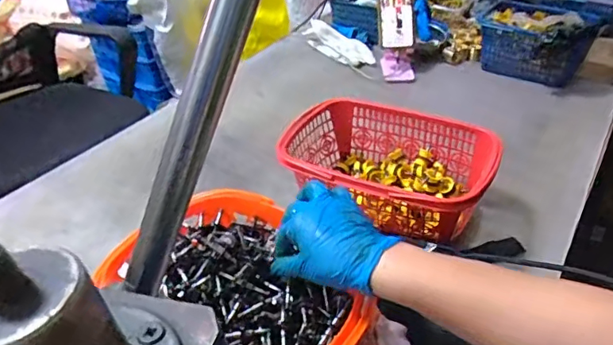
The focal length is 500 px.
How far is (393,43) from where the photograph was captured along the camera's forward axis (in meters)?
1.056

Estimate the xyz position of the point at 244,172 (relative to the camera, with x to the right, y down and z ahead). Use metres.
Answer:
(-0.093, 0.003, 0.804)

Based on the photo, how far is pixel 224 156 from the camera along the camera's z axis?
0.806 metres

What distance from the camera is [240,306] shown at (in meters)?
0.478

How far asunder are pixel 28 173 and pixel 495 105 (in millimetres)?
1115

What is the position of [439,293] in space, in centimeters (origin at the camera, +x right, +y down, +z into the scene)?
(10.5, 9.5, 37.3)

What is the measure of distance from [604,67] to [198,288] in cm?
105.9

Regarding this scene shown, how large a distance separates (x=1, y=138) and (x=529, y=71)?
1.222 m

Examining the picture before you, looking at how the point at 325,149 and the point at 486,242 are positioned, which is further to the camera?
the point at 325,149

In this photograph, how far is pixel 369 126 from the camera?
0.767 m

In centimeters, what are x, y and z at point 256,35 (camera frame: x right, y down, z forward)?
(-14.0, -40.9, 157.0)

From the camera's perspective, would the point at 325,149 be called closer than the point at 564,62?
Yes

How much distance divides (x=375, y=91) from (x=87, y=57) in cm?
150.7

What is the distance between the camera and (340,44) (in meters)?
1.131

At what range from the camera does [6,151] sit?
4.262ft

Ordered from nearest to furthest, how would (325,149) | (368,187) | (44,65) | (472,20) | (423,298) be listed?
1. (423,298)
2. (368,187)
3. (325,149)
4. (472,20)
5. (44,65)

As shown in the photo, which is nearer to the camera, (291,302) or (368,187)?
(291,302)

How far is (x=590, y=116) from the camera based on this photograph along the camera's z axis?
90.0 cm

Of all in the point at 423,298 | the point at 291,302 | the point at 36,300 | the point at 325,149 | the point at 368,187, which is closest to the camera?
the point at 36,300

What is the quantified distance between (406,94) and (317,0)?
55.3cm

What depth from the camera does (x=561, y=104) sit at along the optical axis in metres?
0.931

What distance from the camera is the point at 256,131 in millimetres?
883

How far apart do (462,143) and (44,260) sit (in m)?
0.641
